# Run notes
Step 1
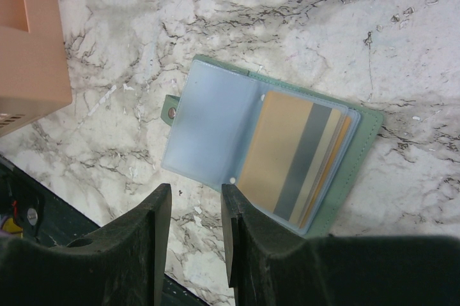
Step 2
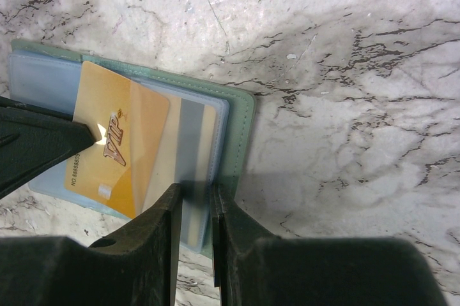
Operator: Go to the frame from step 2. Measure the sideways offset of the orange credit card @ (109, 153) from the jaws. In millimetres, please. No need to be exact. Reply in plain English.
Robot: Best guess: 52 mm left.
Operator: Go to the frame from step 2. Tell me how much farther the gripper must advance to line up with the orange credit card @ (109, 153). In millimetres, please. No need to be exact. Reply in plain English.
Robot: 24 mm more.
